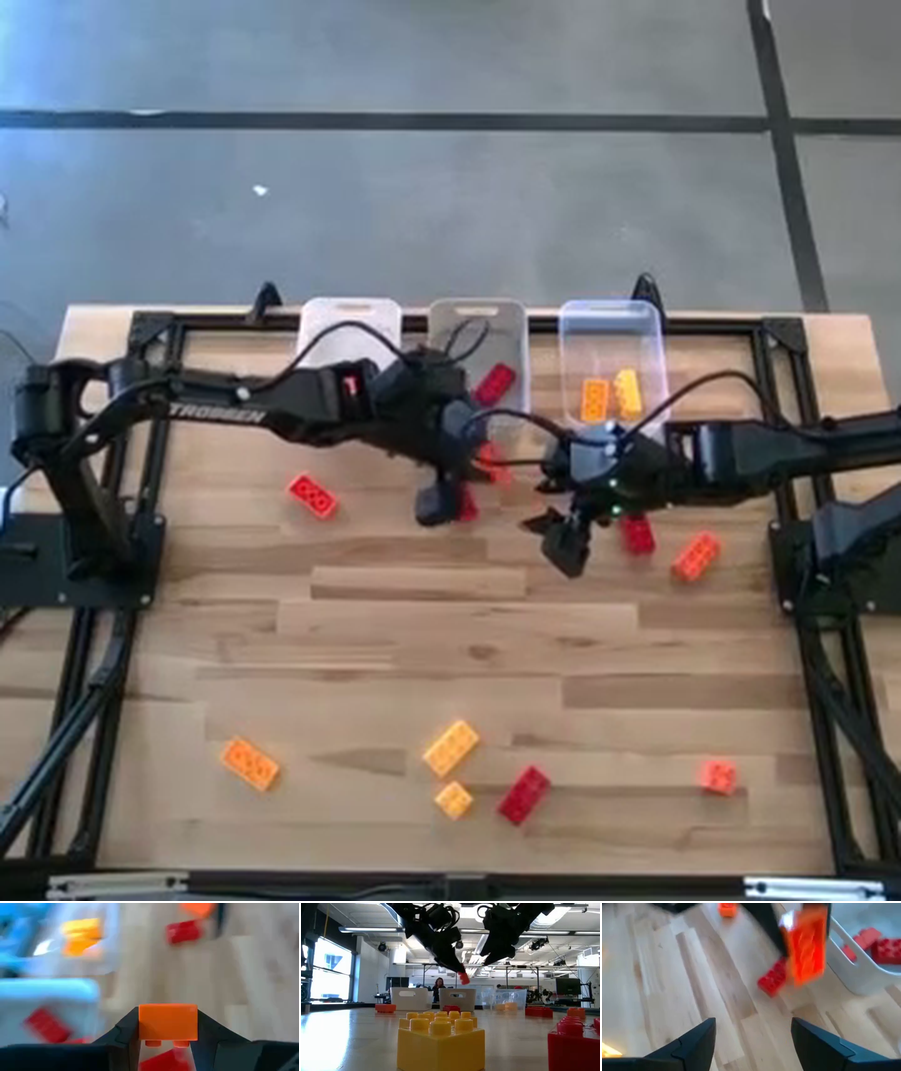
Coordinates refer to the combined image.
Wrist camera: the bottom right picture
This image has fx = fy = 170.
The gripper's remaining advance to be level with the red block near [772, 980] is 6.0 in.
For alignment with the red block near [772, 980], the direction of travel is right.
